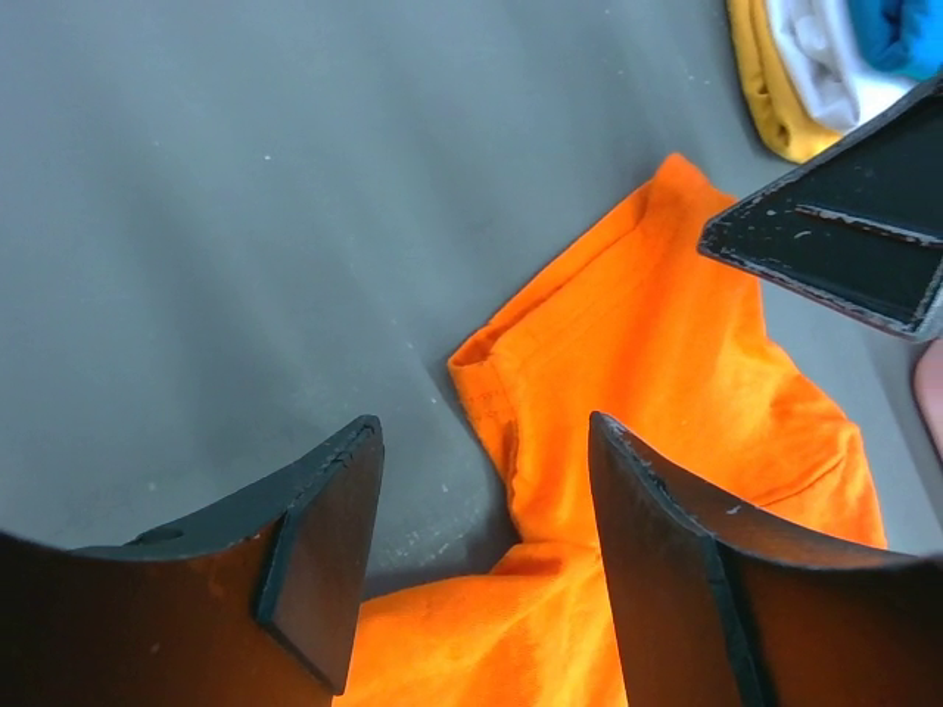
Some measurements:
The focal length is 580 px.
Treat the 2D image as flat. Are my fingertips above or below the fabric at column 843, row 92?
below

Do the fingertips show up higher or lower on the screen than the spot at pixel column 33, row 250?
lower

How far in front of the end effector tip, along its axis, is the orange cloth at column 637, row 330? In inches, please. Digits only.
2.8

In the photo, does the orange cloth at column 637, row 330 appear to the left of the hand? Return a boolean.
false

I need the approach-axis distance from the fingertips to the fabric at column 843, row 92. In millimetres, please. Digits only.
190

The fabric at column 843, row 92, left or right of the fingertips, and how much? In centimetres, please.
right 17.1

